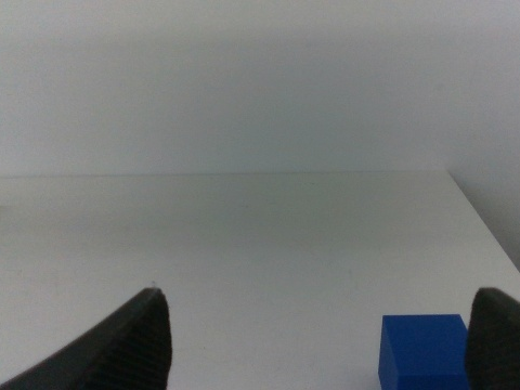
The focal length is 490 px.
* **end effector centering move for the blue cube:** Right by 6.8 centimeters, down by 10.7 centimeters
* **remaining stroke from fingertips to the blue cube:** 13.4 centimeters
